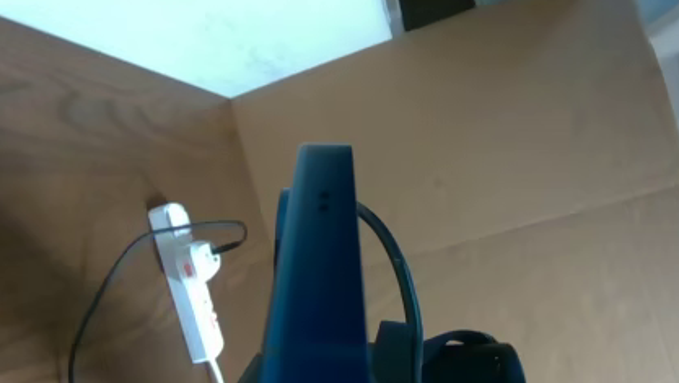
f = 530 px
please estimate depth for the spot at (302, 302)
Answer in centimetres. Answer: roughly 7.9 cm
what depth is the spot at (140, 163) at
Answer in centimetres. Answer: roughly 68.9 cm
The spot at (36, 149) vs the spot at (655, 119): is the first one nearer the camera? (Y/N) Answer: Y
